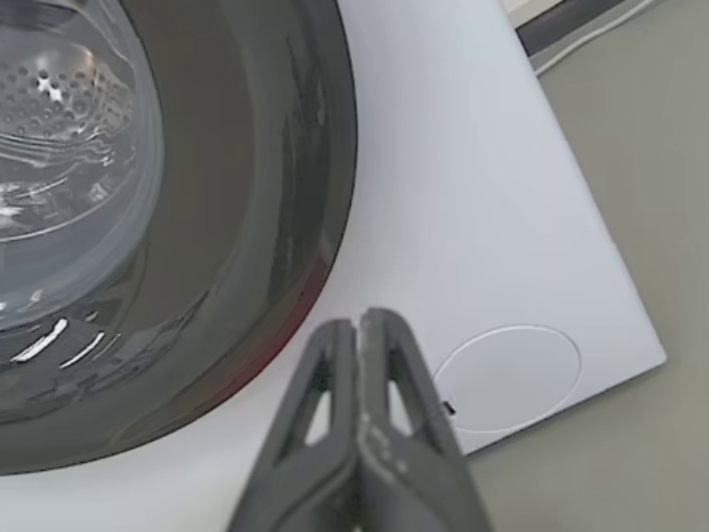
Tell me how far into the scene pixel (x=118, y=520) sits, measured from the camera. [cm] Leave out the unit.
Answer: 67
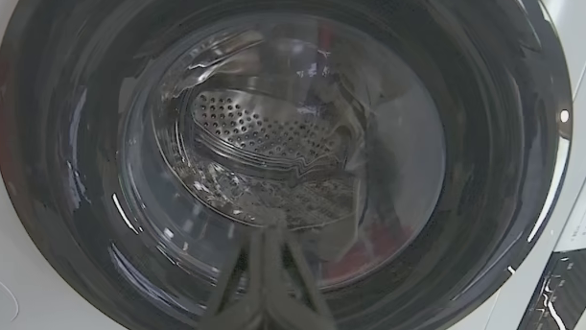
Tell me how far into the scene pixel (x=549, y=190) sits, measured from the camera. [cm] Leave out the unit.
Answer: 46
